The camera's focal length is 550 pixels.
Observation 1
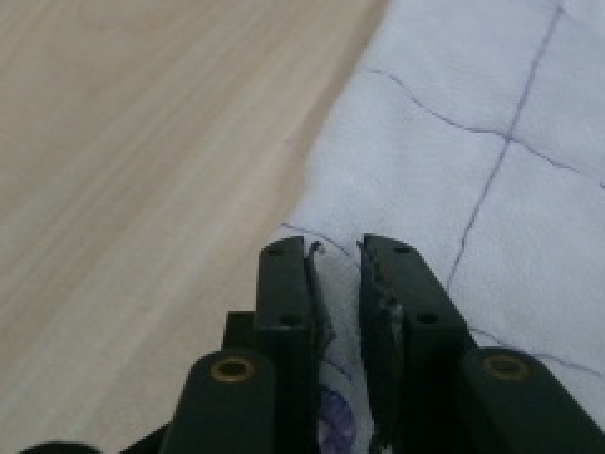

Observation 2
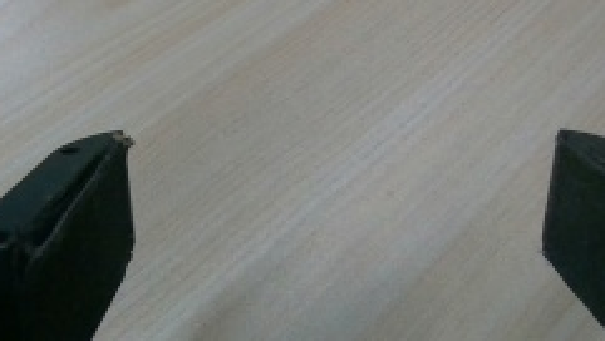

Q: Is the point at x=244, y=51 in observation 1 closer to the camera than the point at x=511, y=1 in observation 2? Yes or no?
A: yes
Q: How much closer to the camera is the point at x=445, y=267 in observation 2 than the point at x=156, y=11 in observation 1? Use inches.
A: 0.8
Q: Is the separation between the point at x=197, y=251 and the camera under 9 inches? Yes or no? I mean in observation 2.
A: yes
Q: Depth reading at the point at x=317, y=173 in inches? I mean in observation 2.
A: 5.8
